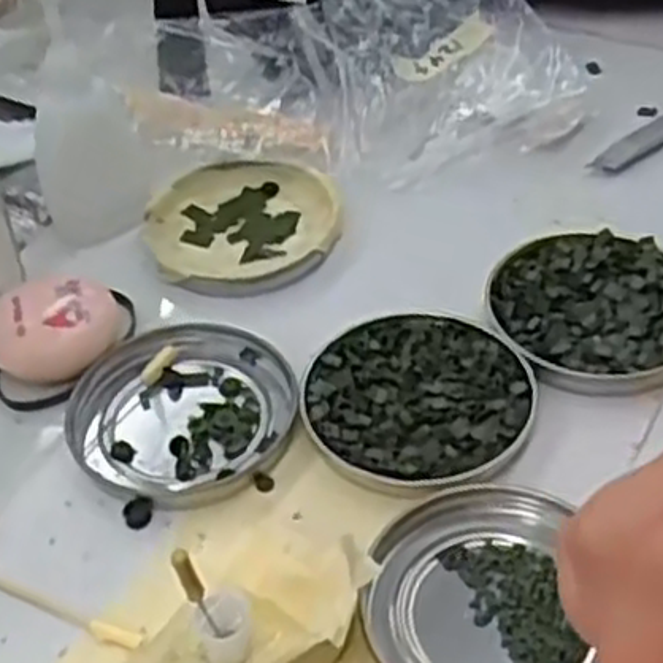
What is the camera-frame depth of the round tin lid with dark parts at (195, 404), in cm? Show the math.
Edge pixels: (64, 414), (297, 414)
Physical size across the view ≈ 8.2 cm
Size in pixels = 297 - 64 = 233 px
Focal length ≈ 1100 px
Depth = focal length · physical size / size in pixels = 1100 · 8.2 / 233 = 38.7 cm
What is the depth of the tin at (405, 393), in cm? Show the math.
Edge pixels: (301, 401), (537, 401)
Physical size across the view ≈ 8.2 cm
Size in pixels = 537 - 301 = 236 px
Depth = focal length · physical size / size in pixels = 1100 · 8.2 / 236 = 38.2 cm
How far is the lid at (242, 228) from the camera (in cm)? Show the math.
Edge pixels: (143, 228), (341, 228)
Physical size across the view ≈ 8.3 cm
Size in pixels = 341 - 143 = 198 px
Depth = focal length · physical size / size in pixels = 1100 · 8.3 / 198 = 46.1 cm
